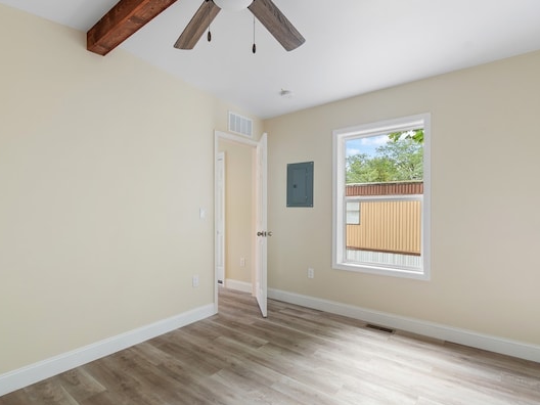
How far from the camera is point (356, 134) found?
372 cm

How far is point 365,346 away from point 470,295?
112 cm

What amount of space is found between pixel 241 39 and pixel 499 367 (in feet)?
11.2

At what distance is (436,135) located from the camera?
314cm

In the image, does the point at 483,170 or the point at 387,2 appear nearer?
the point at 387,2

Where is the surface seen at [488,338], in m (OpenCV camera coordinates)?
(1.99, 1.25, 2.88)

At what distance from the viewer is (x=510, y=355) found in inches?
109

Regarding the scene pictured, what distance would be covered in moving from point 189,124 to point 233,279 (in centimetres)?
267

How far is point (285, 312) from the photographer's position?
3.73m

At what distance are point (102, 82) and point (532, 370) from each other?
429cm

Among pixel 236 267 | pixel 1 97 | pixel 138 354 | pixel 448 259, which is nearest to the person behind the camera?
pixel 1 97

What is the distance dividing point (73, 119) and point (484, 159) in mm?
3646

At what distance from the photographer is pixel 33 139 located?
204cm

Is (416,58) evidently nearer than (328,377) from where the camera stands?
No

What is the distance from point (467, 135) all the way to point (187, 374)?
10.8ft

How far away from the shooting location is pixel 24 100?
6.54ft

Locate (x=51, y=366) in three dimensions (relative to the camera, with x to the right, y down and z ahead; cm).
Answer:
(-166, 125, 212)

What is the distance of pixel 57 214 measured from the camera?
2.18 meters

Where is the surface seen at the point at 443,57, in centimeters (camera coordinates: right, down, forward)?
(154, -130, 277)

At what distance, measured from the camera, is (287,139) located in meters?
4.25

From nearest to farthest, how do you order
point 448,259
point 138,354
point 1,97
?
1. point 1,97
2. point 138,354
3. point 448,259

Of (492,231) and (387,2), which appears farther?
(492,231)

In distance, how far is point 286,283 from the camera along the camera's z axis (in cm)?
421
